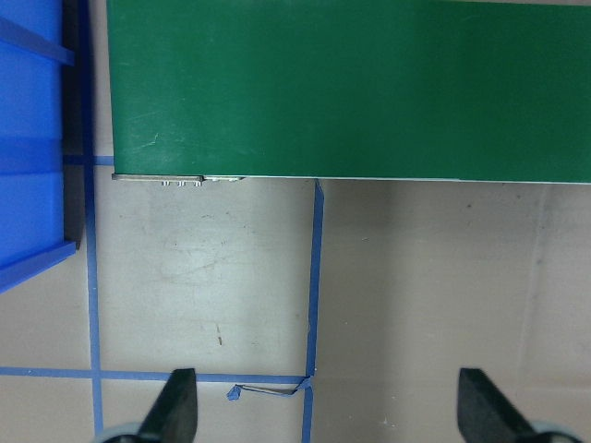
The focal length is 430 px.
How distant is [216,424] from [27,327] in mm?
236

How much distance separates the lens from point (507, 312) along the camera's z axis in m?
0.476

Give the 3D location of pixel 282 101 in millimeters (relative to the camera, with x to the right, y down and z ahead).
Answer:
(-13, -104, 365)

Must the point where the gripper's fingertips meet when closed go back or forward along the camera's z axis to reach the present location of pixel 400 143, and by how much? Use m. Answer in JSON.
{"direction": "forward", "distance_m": 0.212}

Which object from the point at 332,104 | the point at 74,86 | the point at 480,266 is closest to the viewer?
the point at 332,104

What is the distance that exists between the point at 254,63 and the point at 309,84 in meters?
0.050

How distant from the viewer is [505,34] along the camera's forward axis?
36.1 cm

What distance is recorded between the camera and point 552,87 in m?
0.370

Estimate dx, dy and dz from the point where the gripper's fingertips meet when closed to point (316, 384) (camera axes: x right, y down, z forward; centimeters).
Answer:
(0.8, 12.6, 32.6)

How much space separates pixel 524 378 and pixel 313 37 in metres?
0.436

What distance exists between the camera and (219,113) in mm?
365

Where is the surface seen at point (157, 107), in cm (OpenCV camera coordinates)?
(-11.9, -9.8, 36.3)

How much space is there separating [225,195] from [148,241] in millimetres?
97

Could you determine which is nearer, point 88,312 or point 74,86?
point 74,86

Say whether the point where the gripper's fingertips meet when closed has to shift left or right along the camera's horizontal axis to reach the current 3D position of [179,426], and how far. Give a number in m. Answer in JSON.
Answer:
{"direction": "left", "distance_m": 0.047}

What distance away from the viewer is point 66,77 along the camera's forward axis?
1.395 ft

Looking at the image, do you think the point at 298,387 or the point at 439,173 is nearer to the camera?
the point at 439,173

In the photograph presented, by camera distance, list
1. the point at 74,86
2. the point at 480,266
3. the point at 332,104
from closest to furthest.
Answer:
the point at 332,104
the point at 74,86
the point at 480,266

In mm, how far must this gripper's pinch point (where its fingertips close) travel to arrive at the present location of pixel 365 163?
245

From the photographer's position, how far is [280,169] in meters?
0.373

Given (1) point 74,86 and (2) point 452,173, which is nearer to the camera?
(2) point 452,173

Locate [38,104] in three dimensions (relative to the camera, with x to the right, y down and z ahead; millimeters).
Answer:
(-231, -106, 380)

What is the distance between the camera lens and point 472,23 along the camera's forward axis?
0.359 metres

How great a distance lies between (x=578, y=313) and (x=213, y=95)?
454 millimetres

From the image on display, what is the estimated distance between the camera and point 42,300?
0.464 m

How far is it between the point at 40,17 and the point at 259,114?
0.210 metres

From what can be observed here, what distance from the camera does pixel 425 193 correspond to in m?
0.452
